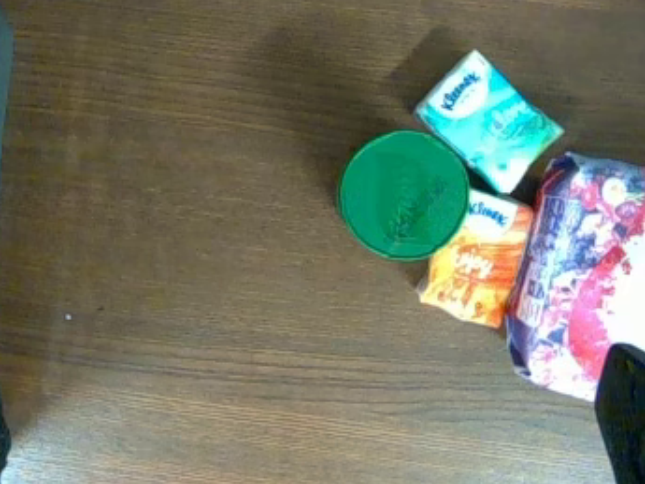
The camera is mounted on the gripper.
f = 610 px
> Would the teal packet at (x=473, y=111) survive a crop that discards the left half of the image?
Yes
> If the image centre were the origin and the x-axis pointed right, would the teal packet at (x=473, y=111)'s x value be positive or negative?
Positive
